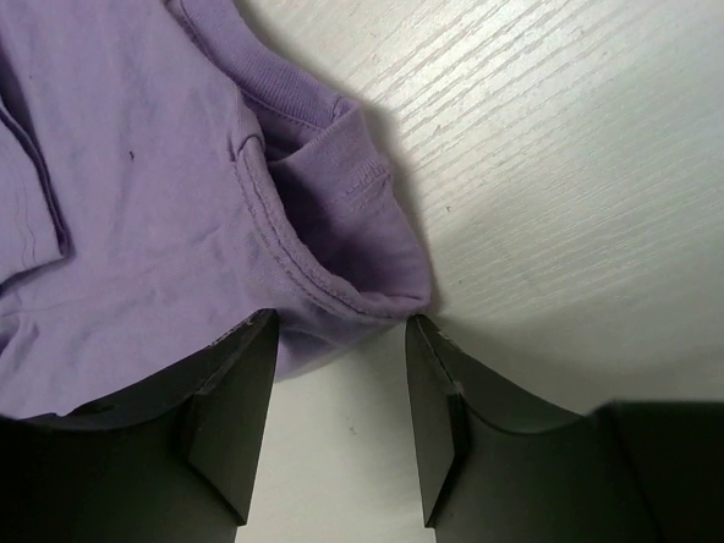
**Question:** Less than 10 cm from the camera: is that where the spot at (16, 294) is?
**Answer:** No

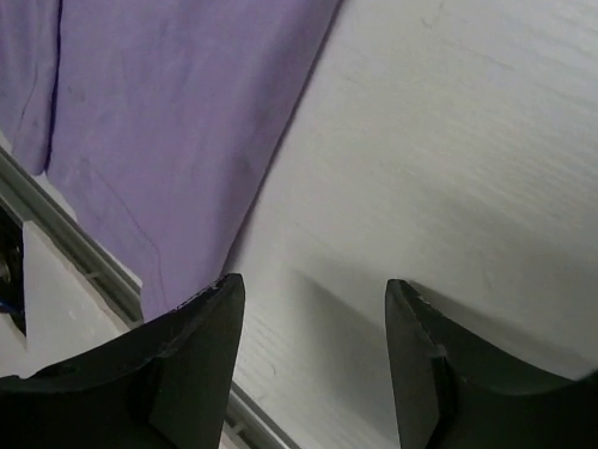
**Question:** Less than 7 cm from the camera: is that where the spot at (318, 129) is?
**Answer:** No

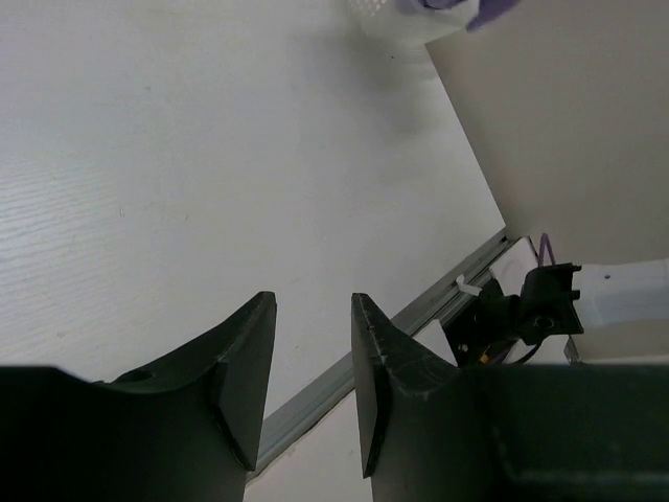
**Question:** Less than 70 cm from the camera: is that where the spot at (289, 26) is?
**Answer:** Yes

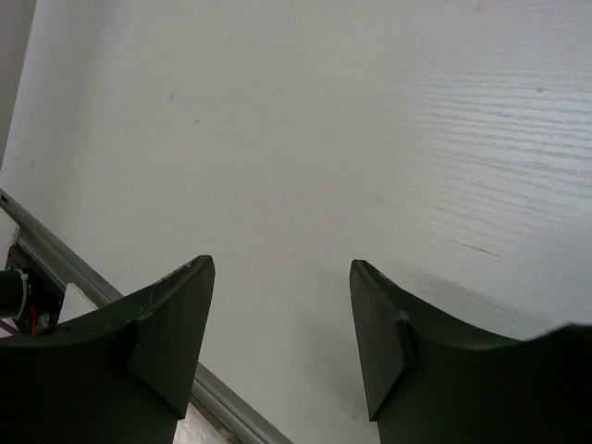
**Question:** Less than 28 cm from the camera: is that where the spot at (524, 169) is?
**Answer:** Yes

